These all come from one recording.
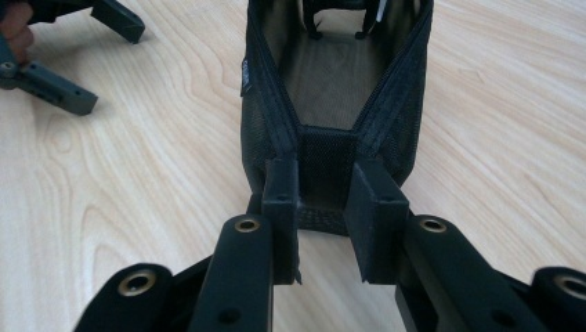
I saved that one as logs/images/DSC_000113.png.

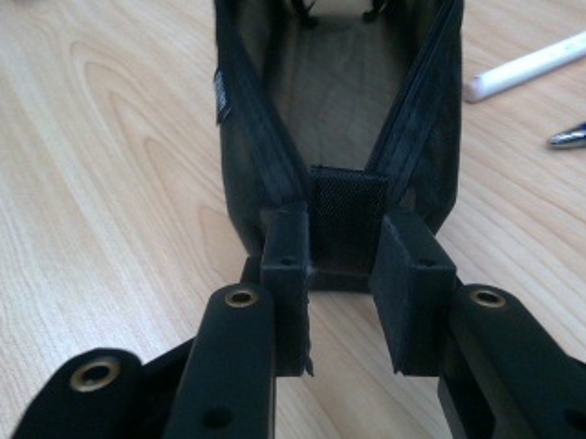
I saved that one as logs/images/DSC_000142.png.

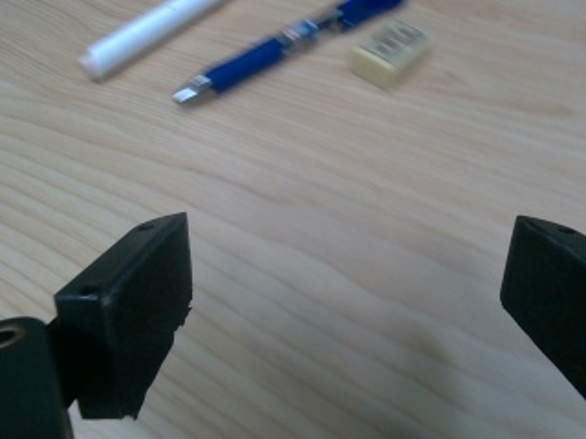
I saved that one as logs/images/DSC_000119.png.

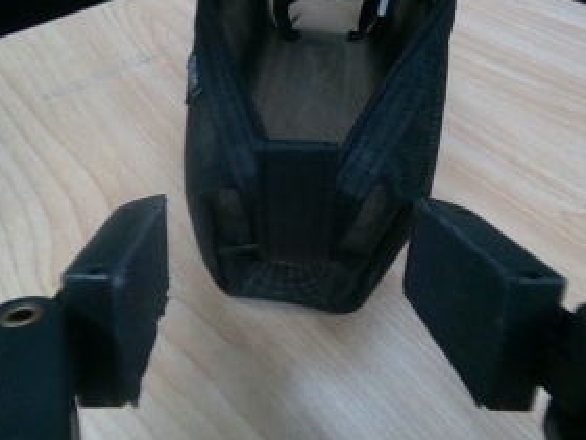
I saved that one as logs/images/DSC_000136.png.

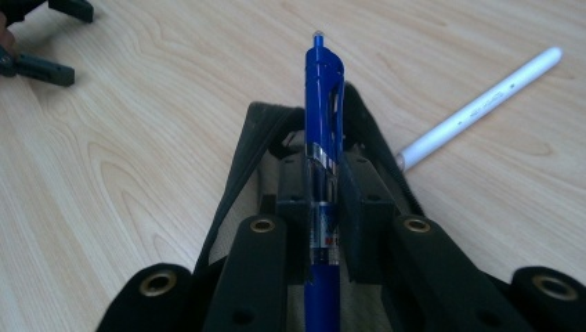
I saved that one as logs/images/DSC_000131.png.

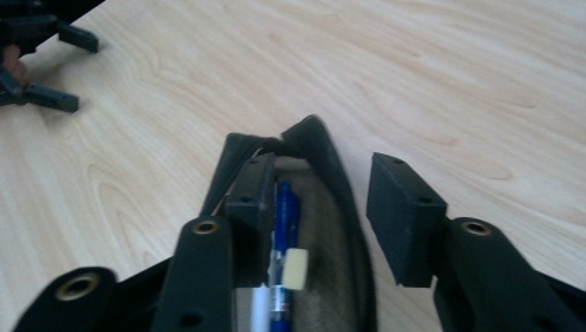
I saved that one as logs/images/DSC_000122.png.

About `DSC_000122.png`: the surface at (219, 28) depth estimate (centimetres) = 34.8
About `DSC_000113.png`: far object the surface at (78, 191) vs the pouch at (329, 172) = surface at (78, 191)
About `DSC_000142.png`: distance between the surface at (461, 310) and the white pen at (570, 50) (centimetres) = 22.5
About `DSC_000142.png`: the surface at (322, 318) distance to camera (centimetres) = 15.8
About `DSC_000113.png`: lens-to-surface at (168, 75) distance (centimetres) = 24.8
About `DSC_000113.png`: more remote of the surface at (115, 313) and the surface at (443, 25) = surface at (443, 25)
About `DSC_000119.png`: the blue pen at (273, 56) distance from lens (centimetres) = 18.2
